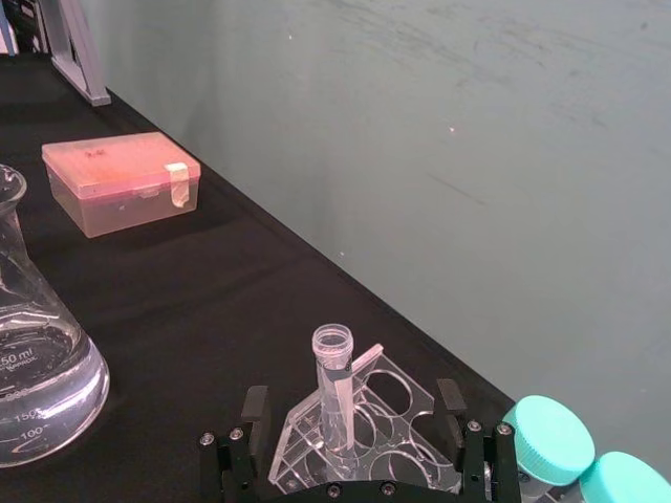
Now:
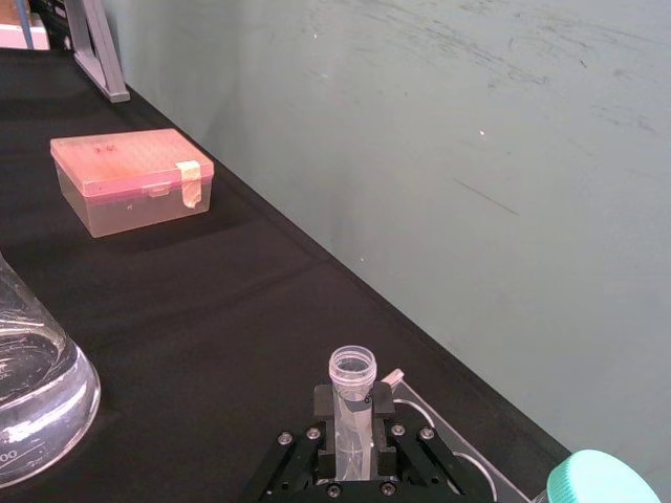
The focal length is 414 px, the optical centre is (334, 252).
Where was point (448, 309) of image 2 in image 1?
[425, 298]
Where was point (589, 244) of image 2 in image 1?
[552, 231]
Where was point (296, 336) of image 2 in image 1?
[285, 323]
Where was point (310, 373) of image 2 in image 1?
[301, 354]
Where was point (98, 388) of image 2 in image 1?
[107, 373]
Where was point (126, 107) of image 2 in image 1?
[108, 110]
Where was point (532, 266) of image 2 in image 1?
[501, 254]
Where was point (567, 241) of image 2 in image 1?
[532, 229]
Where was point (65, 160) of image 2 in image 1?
[58, 165]
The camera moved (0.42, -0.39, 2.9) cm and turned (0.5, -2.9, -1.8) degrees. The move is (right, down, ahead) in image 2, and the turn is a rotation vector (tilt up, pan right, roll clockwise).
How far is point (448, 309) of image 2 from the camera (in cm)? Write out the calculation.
In image 1: (425, 298)
Lens distortion: small
Without the rotation = (425, 298) rotated by (-0.5, 2.9, 1.8) degrees = (446, 305)
Parallax in y = 305 - 309 = -4 px, too small to triangulate
Depth ≈ 76.5 cm
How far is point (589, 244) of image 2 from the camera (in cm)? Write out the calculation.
In image 1: (552, 231)
Lens distortion: small
Without the rotation = (552, 231) rotated by (-0.5, 2.9, 1.8) degrees = (580, 241)
Parallax in x = 580 - 589 = -9 px, too small to triangulate
Depth ≈ 55.8 cm
